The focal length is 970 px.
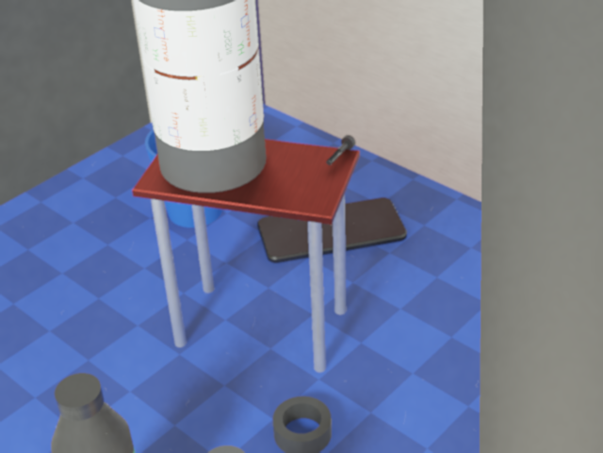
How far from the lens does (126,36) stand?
4.404ft

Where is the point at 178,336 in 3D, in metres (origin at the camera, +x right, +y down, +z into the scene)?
(-0.111, 0.099, 0.876)

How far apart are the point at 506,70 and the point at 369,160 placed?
85.7 cm

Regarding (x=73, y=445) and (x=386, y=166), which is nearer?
(x=73, y=445)

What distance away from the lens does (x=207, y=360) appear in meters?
0.870

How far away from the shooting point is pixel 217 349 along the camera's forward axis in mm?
880

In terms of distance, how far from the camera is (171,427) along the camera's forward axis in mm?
810

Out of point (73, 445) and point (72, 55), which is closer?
point (73, 445)

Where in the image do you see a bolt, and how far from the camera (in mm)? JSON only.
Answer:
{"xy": [347, 144], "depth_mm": 800}

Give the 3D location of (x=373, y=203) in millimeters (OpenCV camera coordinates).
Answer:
(77, -25, 1030)

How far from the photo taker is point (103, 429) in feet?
2.092

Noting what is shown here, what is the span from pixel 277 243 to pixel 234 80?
0.972 feet

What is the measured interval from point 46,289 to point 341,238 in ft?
1.010

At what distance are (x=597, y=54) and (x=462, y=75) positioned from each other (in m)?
2.871

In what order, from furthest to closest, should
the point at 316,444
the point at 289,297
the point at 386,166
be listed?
the point at 386,166, the point at 289,297, the point at 316,444

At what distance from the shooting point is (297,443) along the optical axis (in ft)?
2.530

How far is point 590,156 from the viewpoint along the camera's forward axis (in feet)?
0.813

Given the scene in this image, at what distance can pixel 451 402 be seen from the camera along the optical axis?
820mm
